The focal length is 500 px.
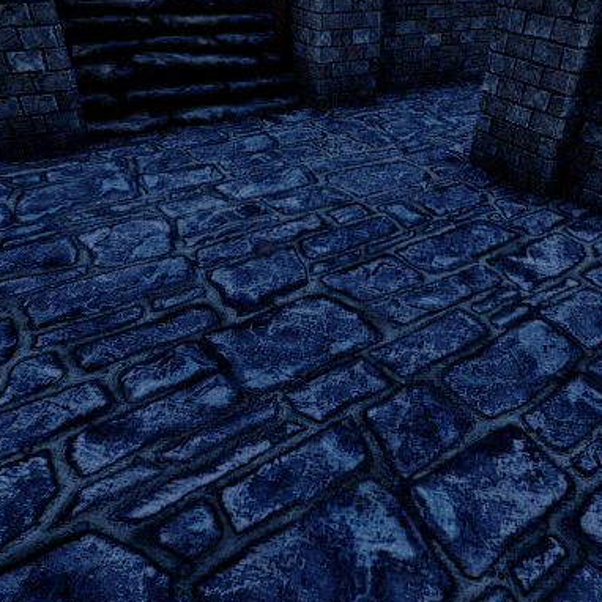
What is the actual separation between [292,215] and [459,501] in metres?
2.75

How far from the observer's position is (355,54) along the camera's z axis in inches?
250

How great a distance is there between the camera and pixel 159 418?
263 centimetres

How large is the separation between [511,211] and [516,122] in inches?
36.3

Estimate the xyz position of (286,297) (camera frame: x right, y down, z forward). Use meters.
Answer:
(-0.07, -0.03, 3.38)

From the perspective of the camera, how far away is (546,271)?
3.54 metres

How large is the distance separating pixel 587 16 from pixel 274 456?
3.94 metres

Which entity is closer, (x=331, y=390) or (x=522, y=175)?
(x=331, y=390)

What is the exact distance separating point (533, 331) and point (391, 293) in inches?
37.3

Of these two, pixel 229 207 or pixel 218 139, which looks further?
pixel 218 139

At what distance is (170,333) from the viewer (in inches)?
123

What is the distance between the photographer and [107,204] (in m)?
4.44

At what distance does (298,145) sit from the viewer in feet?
18.1

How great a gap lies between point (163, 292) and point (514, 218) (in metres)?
2.94

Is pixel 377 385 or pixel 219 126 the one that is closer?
pixel 377 385

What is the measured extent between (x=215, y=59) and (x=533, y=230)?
4.47m

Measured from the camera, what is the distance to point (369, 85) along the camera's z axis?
6693mm

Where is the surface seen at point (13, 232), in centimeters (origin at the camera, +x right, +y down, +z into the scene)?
(-210, -52, 409)

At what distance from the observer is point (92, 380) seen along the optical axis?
2.85 m

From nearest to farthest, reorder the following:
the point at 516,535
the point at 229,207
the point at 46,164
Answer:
the point at 516,535 < the point at 229,207 < the point at 46,164

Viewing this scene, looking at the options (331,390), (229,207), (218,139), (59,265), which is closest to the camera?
(331,390)

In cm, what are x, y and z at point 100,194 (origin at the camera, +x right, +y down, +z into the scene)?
(-168, -93, 458)

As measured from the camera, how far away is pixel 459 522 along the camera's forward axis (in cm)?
210
